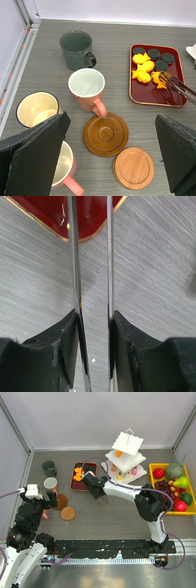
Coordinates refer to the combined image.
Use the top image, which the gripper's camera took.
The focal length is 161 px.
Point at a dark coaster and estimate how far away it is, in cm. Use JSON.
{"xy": [105, 134], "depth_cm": 38.8}
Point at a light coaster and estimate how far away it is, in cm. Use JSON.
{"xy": [134, 168], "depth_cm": 35.6}
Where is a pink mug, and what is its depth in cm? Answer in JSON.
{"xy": [86, 87], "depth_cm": 42.0}
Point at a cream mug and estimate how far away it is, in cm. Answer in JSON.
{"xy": [37, 108], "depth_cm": 37.9}
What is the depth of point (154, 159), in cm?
38.1
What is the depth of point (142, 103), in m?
0.447
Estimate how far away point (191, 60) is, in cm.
56.4
